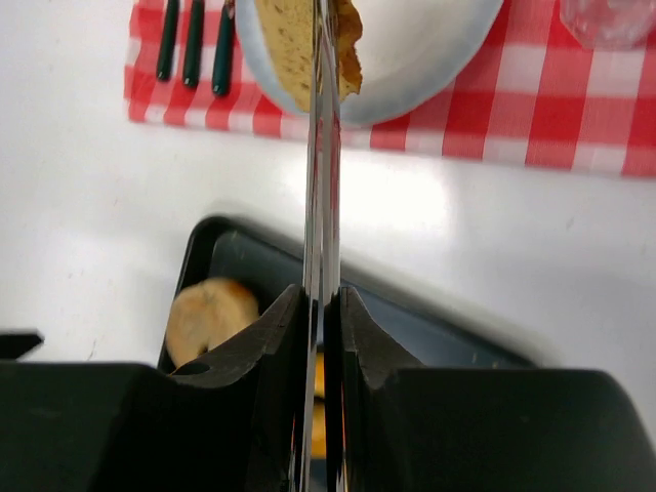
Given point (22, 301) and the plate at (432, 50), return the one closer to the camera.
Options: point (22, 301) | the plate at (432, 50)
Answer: the plate at (432, 50)
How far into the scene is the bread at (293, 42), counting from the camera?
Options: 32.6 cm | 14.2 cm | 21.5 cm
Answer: 21.5 cm
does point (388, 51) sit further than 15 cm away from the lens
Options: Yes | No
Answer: Yes
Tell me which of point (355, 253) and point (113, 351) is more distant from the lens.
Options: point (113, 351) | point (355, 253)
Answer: point (113, 351)
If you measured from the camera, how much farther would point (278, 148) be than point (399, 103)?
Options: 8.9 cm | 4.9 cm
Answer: 8.9 cm
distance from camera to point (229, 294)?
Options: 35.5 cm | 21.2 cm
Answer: 35.5 cm
